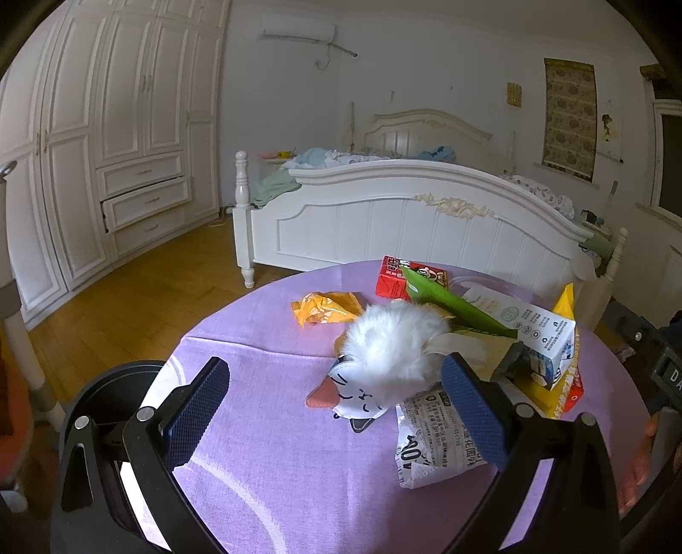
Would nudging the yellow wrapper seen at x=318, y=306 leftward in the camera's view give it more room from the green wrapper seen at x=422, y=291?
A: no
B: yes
B
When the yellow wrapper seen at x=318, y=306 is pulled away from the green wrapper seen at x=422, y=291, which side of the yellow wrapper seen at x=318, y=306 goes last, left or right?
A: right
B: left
A
